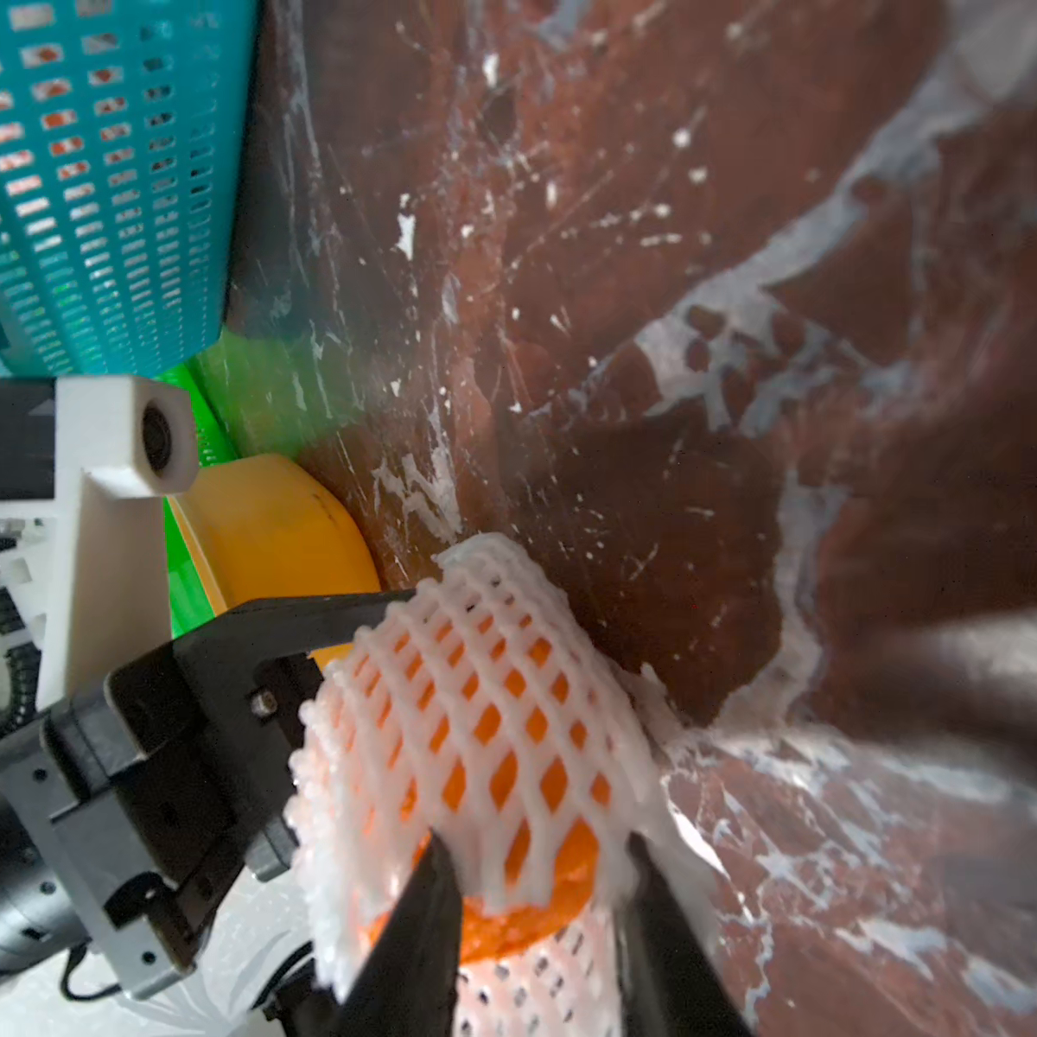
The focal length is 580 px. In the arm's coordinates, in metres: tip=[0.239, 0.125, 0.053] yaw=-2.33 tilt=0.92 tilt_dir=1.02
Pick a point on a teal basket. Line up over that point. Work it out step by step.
Teal basket: pixel (28, 135)
Going straight down, the gripper lands at: (535, 854)
Offset right in the image ≈ -0.190 m
Offset up in the image ≈ 0.083 m
Image right, in the arm's axes = (cos(yaw), sin(yaw)) = (cos(-2.33), sin(-2.33)) = (-0.688, -0.725)
Image up, in the arm's axes = (-sin(yaw), cos(yaw)) = (0.725, -0.688)
Move = offset right * image right + offset up * image up = -0.190 * (-0.688, -0.725) + 0.083 * (0.725, -0.688) = (0.191, 0.081) m
Target = tip + move = (0.239, 0.125) + (0.191, 0.081) = (0.430, 0.206) m
Length of the move = sqrt(0.191^2 + 0.081^2) = 0.207 m
Lined up to begin with (within 0.02 m)? 0.207 >= 0.02, so no
